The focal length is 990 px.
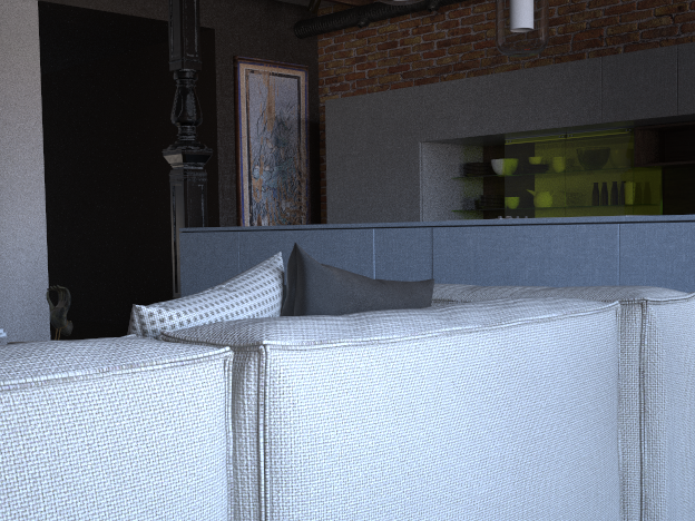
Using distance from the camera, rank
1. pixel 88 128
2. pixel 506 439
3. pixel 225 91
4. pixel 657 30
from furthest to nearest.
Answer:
pixel 88 128
pixel 225 91
pixel 657 30
pixel 506 439

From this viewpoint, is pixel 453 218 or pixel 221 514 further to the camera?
pixel 453 218

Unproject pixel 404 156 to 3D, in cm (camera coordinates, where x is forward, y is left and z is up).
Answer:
(699, -40, 73)

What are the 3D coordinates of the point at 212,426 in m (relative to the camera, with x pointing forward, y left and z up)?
(1.34, 0.19, -0.23)

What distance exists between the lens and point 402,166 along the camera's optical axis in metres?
7.01

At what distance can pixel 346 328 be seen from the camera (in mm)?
1619

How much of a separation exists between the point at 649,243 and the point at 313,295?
5.42 ft

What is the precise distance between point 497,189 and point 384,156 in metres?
0.88

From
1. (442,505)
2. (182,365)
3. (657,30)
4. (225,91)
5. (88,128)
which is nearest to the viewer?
(182,365)

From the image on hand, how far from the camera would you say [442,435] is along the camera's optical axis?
1.65 metres

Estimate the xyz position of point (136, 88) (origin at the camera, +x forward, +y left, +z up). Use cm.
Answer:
(863, 184, 150)

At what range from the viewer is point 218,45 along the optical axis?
7.84 m

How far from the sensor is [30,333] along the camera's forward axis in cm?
671

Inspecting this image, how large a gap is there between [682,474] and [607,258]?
1.15 meters

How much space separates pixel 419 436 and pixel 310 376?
248mm

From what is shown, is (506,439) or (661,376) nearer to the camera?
(506,439)

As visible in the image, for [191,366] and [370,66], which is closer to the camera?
[191,366]

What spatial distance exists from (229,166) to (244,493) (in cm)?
663

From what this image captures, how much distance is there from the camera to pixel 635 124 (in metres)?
6.00

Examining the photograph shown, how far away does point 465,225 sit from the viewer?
373cm

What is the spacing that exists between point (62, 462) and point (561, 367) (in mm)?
1078

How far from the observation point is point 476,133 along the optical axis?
21.5 ft

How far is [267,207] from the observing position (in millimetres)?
8142
